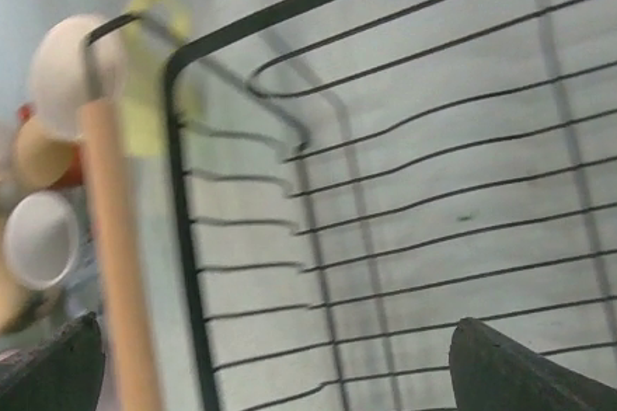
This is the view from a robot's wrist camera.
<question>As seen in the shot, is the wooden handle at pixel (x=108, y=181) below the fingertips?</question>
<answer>no</answer>
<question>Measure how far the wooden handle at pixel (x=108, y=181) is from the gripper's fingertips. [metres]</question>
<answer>0.158 meters</answer>
